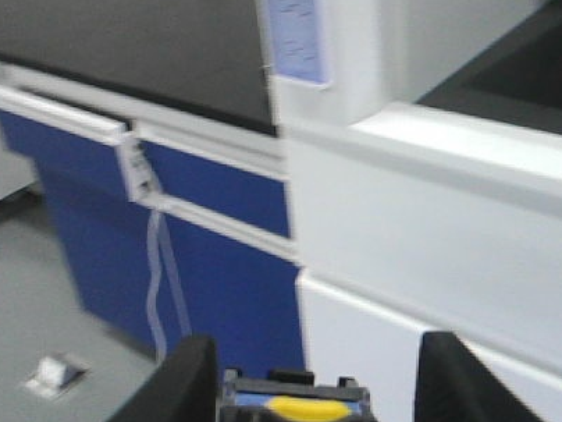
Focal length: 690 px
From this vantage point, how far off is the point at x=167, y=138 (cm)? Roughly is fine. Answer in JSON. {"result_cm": 114}
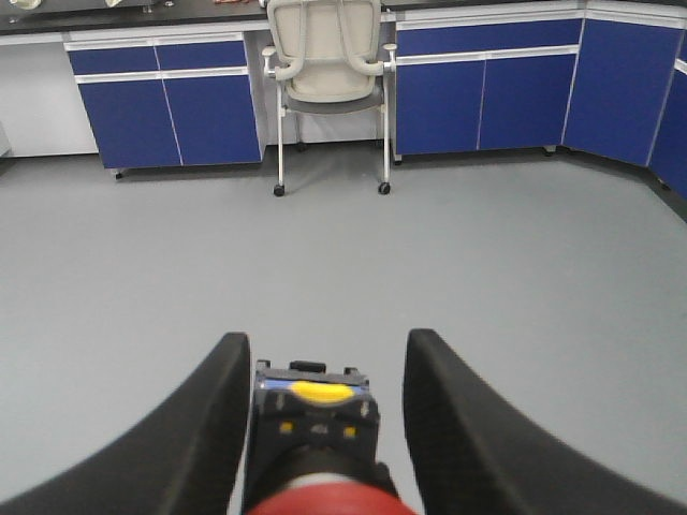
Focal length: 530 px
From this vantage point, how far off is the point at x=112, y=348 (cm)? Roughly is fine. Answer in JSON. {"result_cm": 164}
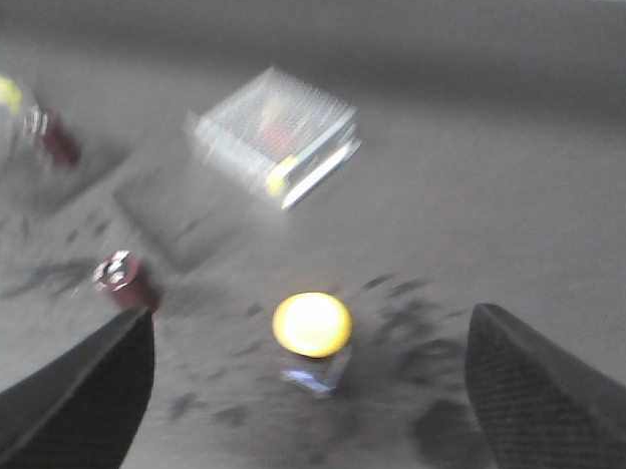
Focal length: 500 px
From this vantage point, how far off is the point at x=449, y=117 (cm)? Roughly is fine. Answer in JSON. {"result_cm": 50}
